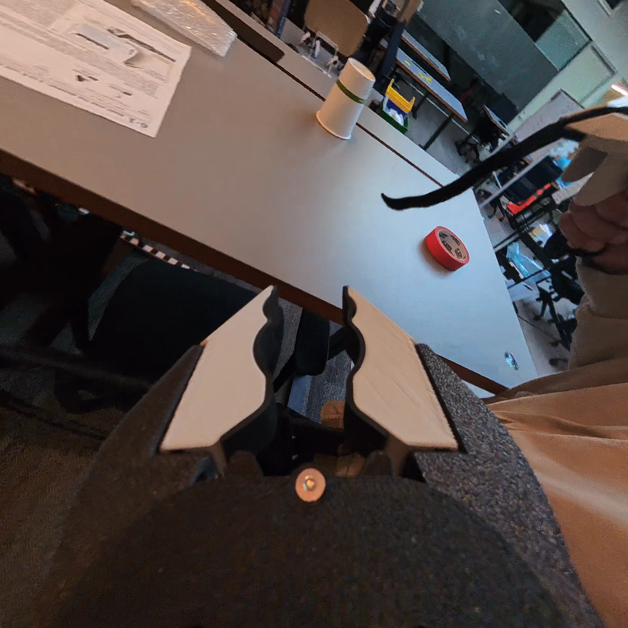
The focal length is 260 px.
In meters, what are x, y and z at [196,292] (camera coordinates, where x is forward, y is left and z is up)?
(0.832, 0.371, 0.068)

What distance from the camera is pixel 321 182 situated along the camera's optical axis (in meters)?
0.46

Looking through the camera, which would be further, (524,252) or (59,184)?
(524,252)

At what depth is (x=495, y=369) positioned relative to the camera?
0.44 metres

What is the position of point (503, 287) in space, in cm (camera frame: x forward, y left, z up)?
(62.8, -45.2, 6.2)

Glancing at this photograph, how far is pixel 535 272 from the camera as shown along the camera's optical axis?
2559mm

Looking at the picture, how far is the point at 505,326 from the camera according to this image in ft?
1.77

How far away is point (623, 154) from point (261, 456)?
38.5 cm

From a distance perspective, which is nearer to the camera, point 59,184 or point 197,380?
point 197,380

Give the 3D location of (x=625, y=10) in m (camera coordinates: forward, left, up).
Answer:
(4.708, -5.561, 5.415)

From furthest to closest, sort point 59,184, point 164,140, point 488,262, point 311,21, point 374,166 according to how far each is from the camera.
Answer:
point 311,21 > point 488,262 > point 374,166 > point 164,140 > point 59,184

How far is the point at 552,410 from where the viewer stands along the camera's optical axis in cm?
28.8

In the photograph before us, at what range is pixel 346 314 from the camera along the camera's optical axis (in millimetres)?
127

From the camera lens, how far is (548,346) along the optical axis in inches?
122.93

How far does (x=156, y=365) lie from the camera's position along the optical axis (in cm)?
67.1

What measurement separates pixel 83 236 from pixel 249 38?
0.58m

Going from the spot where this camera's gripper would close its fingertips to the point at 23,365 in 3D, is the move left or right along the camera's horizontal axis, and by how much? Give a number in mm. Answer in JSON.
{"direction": "left", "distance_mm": 233}

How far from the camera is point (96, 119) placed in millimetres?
298

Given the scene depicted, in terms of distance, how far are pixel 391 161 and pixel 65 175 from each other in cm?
64.6

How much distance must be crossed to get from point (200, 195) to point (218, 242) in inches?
2.83

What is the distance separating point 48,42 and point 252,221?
0.32 metres

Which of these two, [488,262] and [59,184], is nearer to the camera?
[59,184]

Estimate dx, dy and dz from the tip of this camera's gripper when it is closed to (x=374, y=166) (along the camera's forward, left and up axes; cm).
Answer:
(44.8, -13.7, 32.1)

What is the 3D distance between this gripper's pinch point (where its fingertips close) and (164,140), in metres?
0.33

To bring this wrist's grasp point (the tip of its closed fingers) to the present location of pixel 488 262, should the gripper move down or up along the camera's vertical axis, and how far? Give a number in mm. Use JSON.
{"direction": "up", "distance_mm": 115}

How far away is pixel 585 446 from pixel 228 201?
44.0 cm

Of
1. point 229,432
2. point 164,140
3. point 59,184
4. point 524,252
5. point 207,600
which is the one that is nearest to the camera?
point 207,600
